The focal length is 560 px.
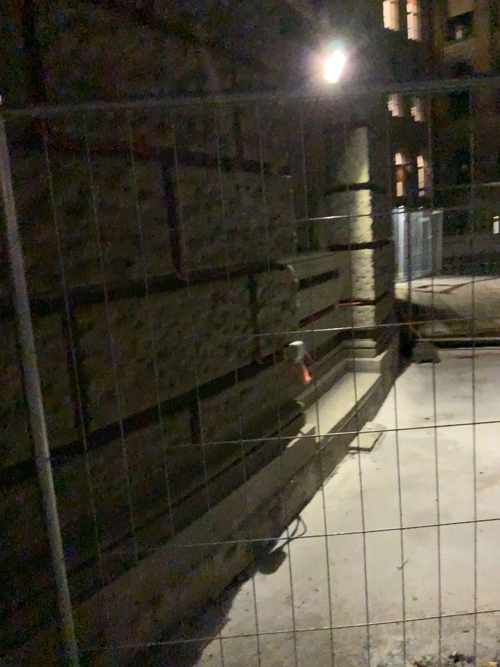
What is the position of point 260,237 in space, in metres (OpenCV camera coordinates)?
(0.06, -0.46, 2.90)

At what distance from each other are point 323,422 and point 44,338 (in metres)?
2.40

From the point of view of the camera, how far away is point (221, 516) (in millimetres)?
2631

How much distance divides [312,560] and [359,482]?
52 cm

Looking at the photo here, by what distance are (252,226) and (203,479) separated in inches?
56.1

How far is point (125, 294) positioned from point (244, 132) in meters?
1.19

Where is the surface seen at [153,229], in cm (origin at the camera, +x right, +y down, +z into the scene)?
(-36, -37, 210)

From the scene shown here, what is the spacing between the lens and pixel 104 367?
1.92 metres

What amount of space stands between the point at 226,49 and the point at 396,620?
2628mm

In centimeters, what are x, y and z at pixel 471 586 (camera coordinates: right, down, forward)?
(97, 114, 243)

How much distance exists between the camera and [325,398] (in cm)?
419

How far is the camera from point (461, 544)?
2699 mm

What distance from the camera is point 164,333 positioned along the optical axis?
7.43ft

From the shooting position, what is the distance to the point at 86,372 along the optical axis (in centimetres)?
191

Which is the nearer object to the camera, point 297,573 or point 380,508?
point 297,573

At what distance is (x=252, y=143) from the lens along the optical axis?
2.90 m

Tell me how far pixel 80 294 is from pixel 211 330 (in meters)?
0.73

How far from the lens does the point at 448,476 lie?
333cm

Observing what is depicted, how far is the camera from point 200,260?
2.44 m
